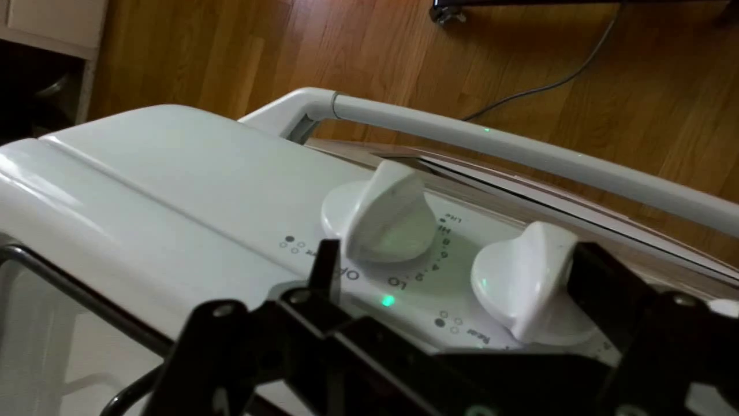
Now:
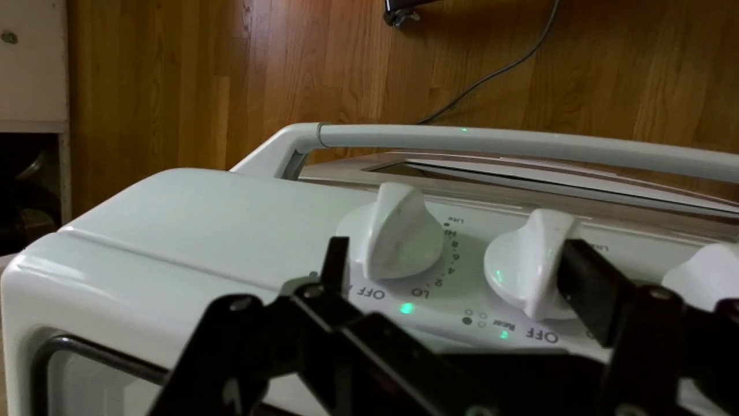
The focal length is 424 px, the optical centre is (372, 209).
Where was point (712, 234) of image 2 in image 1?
[717, 294]
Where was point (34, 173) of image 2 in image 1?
[54, 94]
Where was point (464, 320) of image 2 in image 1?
[436, 321]
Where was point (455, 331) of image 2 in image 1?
[426, 332]
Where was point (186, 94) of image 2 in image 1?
[218, 47]
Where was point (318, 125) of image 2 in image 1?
[335, 93]
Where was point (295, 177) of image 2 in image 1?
[301, 142]
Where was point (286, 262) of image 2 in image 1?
[264, 221]
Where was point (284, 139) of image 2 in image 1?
[297, 101]
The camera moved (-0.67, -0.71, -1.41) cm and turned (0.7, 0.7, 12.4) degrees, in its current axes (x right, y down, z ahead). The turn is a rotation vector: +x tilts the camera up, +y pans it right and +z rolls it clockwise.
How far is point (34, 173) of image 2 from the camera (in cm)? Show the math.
In image 1: (54, 94)
Lens distortion: small
With the camera's turn undone = (54, 94) rotated by (-0.7, -0.7, -12.4) degrees = (30, 170)
Disparity in x = 30 - 34 = -4 px, too small to triangulate
Depth by eye ≈ 146.2 cm
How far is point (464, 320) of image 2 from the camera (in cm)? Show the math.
In image 1: (436, 321)
Lens distortion: small
With the camera's turn undone = (436, 321) rotated by (-0.7, -0.7, -12.4) degrees = (454, 310)
Disparity in x = 454 - 464 = -10 px
Pixels from centre = 454 - 372 = 82 px
Depth = (focal length × move right - pixels from centre × move ahead) / disparity = (424 × (-0.67) - 82 × (-1.41)) / (-10) = (-284.08 - (-115.62)) / (-10) = -168.46 / (-10) = 16.8 cm
